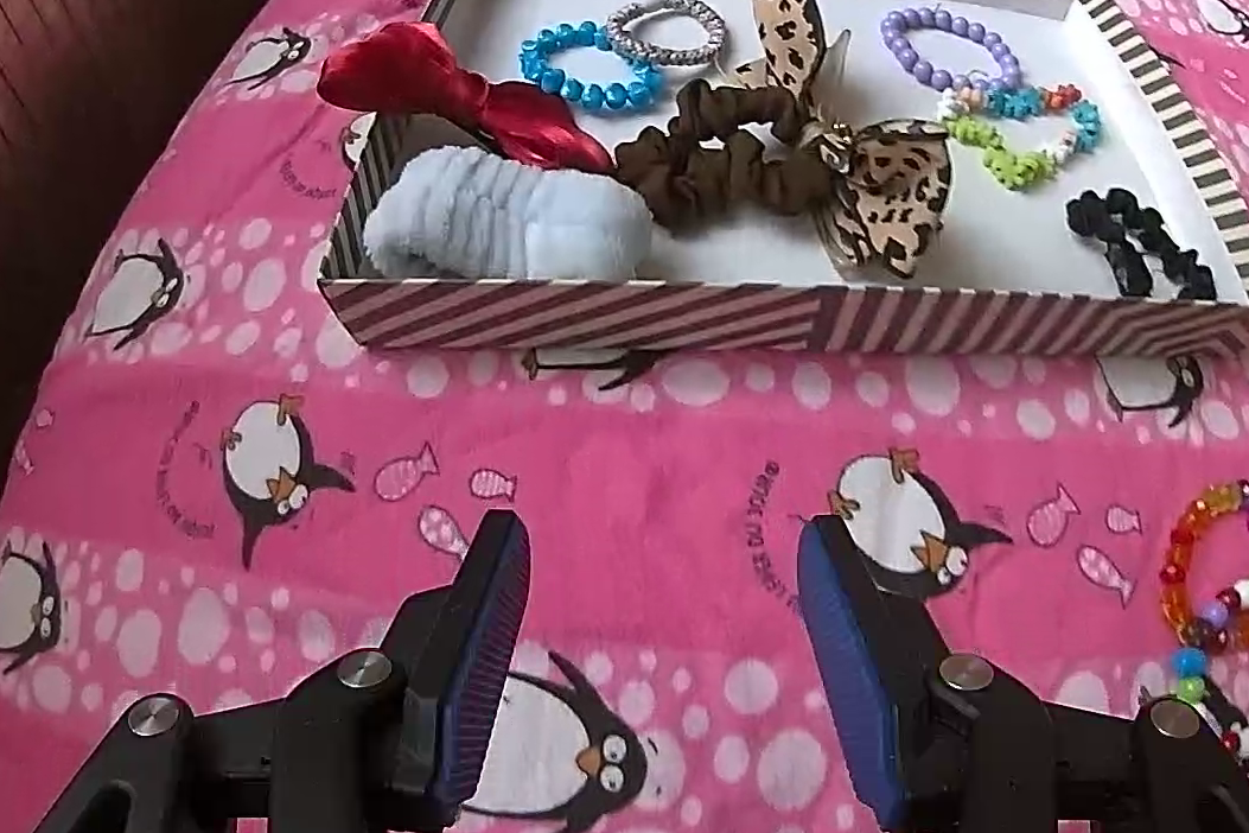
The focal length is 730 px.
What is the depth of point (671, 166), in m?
0.246
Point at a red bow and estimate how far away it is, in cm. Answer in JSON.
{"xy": [402, 69], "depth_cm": 23.1}
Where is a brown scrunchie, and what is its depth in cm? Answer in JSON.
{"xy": [684, 182], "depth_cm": 24.2}
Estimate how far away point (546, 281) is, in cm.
19.4
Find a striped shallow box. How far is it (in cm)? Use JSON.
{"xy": [639, 316], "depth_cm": 20.7}
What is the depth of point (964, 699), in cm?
7.2
